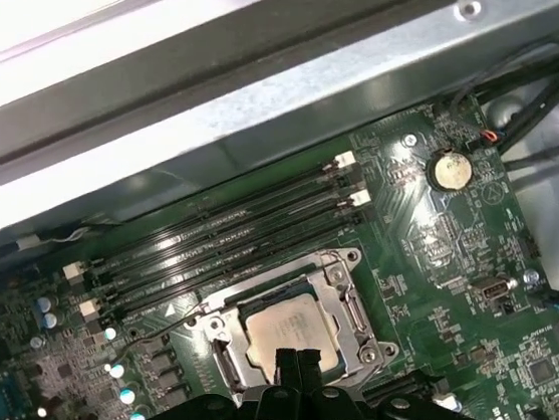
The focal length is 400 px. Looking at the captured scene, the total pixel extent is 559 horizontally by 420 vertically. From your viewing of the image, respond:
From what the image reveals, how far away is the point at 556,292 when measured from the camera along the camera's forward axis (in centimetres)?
20.5

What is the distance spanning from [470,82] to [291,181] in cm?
10.5

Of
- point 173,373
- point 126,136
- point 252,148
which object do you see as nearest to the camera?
point 126,136

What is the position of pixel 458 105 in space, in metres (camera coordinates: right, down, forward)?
(0.097, -0.057, 0.218)

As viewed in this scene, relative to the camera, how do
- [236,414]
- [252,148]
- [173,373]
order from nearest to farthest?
1. [236,414]
2. [252,148]
3. [173,373]

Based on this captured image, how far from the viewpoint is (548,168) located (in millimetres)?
235

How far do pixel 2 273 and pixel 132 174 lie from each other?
0.192m

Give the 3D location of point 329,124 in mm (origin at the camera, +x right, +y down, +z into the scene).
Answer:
(22, -38, 177)

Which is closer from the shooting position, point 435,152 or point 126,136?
point 126,136

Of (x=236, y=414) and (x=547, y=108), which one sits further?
(x=547, y=108)

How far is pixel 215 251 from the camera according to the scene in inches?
8.36

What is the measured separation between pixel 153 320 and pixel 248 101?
0.584ft

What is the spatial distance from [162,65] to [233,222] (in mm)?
151

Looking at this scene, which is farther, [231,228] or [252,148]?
[231,228]

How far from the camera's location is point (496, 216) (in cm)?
22.0

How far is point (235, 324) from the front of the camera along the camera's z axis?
206 mm

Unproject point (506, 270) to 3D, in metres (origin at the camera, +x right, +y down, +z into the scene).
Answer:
(0.125, 0.034, 0.220)

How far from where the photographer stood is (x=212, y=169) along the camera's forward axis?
0.166m

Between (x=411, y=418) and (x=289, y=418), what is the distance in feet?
0.106

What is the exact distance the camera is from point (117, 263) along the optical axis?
210 millimetres

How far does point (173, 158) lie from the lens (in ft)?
0.220

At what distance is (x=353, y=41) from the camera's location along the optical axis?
0.067m

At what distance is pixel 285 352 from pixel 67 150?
0.113 m
